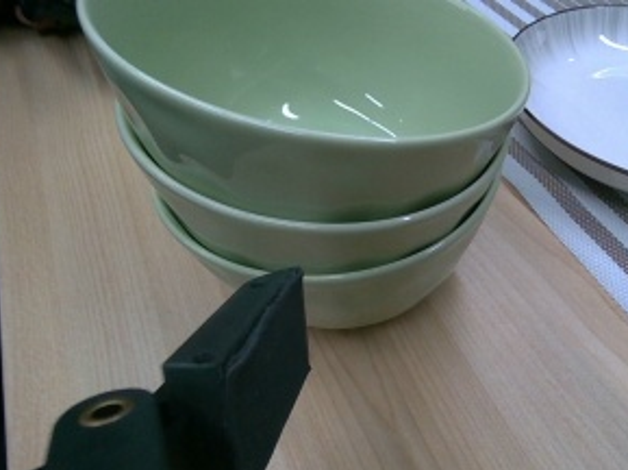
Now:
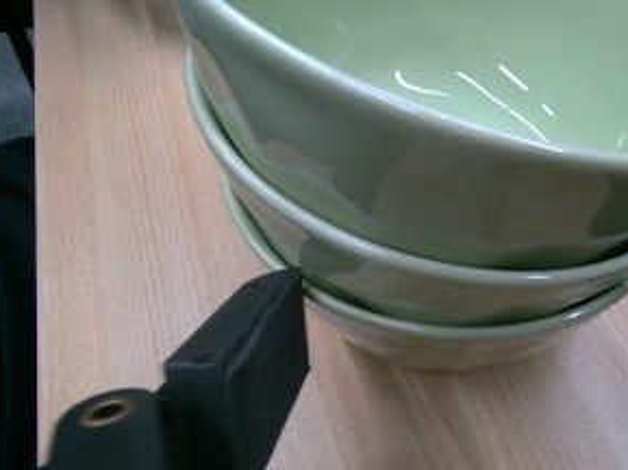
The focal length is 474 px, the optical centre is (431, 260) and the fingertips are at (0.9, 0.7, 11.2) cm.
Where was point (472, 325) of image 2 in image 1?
[340, 273]
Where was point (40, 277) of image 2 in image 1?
[1, 292]
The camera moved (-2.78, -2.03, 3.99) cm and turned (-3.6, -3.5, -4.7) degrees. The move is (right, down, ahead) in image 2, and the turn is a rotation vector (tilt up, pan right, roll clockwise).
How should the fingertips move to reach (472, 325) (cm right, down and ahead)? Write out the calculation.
Match in image 1: (340, 273)
Lens distortion: small
With the camera's turn undone = (340, 273) rotated by (3.6, 3.5, 4.7) degrees = (370, 237)
Disparity in x = 370 - 472 = -102 px
Pixels from centre = 370 - 431 = -61 px
Depth = (focal length × move right - pixels from centre × move ahead) / disparity = (474 × (-2.78) - (-61) × 3.99) / (-102) = (-1317.72 - (-243.39)) / (-102) = -1074.33 / (-102) = 10.5 cm
Right of the camera = (x - centre x) × depth / focal length = (472 - 431) × 10.5 / 474 = 0.9 cm
Down from the camera = (y - centre y) × depth / focal length = (325 - 260) × 10.5 / 474 = 1.4 cm
Offset = (right, down, depth) - fingertips = (0.9, 1.4, 10.5) - (0.9, 0.7, 11.2) = (0.0, 0.7, -0.7) cm
Between the fingers? yes
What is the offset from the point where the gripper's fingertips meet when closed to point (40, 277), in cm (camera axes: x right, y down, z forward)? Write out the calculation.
Match in image 1: (1, 292)
Lens distortion: small
With the camera's turn undone = (1, 292) rotated by (3.6, 3.5, 4.7) degrees = (51, 229)
Disparity in y = 229 - 277 = -48 px
Pixels from centre = 229 - 260 = -31 px
Depth = (focal length × move down - pixels from centre × move ahead) / disparity = (474 × (-2.03) - (-31) × 3.99) / (-48) = (-962.22 - (-123.69)) / (-48) = -838.53 / (-48) = 17.5 cm
Right of the camera ≈ -14.6 cm
Down from the camera ≈ 0.6 cm
Offset = (right, down, depth) - fingertips = (-14.6, 0.6, 17.5) - (0.9, 0.7, 11.2) = (-15.5, -0.1, 6.3) cm
Between the fingers? no
